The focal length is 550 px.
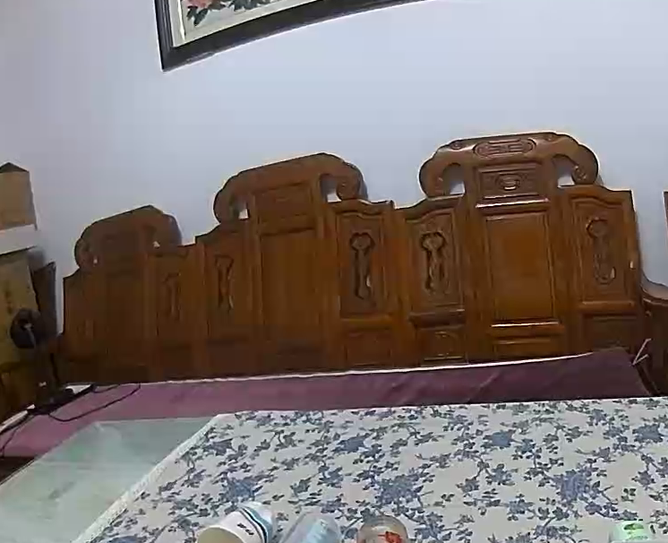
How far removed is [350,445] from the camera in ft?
2.71

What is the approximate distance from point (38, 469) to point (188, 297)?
100.0 centimetres

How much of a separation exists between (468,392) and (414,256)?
0.50 metres

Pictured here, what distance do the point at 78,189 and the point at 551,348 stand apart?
1.91 m

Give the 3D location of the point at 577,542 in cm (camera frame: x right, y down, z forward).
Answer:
(25.5, 27.2, 48.2)

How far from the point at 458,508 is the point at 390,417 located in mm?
335

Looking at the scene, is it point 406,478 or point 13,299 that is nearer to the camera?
point 406,478

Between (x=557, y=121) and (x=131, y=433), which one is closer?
(x=131, y=433)

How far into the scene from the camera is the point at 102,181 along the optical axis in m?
2.10

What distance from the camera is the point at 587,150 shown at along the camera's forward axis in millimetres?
1465

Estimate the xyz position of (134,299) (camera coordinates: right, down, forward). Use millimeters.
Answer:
(-756, 79, 2012)

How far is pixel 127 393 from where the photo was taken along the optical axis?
5.913 ft

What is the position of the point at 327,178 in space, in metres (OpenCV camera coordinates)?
(-0.024, -0.298, 1.752)

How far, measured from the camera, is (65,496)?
32.06 inches

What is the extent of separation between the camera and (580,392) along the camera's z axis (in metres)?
1.16

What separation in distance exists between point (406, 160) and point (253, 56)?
2.172ft

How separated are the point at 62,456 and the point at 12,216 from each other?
5.090ft

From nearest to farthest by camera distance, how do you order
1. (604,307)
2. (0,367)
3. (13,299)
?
(604,307), (0,367), (13,299)

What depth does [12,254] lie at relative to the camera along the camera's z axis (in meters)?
2.05

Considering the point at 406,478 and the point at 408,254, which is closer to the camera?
the point at 406,478

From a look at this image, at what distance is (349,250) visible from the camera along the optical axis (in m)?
1.71

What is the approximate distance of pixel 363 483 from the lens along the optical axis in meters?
0.70

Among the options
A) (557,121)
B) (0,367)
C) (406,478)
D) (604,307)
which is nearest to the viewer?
(406,478)
